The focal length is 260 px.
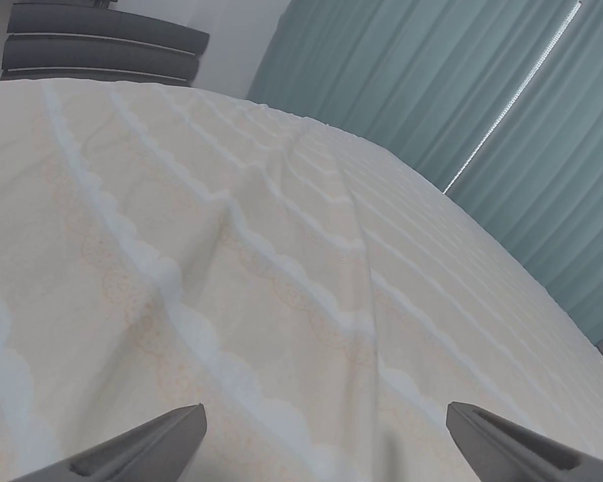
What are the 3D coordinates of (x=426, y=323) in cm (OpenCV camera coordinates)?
(10.3, 6.7, 19.6)

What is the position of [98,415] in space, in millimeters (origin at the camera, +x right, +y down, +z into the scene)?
(-71, 55, 64)

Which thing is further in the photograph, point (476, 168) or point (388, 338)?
point (476, 168)

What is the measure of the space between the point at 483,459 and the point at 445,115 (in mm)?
1577

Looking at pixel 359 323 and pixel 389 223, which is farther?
pixel 389 223

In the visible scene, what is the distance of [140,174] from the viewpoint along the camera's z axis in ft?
0.611

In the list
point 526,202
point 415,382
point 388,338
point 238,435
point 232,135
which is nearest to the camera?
point 238,435

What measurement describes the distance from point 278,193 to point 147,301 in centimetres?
17.2

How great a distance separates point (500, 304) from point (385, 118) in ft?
4.613

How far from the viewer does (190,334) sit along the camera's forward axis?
4.20 inches

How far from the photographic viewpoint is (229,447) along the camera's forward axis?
77mm

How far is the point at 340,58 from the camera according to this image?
154.5cm

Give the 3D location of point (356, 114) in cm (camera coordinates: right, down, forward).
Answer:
(32.6, -79.9, 156.6)

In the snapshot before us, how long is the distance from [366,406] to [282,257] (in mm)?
107

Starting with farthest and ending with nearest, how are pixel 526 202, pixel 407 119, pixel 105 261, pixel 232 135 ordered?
pixel 407 119, pixel 526 202, pixel 232 135, pixel 105 261

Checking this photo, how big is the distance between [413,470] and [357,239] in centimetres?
18.5

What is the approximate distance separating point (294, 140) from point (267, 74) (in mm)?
1900

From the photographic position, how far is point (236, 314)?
126 mm

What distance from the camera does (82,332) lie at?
3.25 inches

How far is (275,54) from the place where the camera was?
1.850 meters

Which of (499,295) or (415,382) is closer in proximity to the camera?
(415,382)

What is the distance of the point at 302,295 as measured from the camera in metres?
0.157

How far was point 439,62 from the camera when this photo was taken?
1.197m
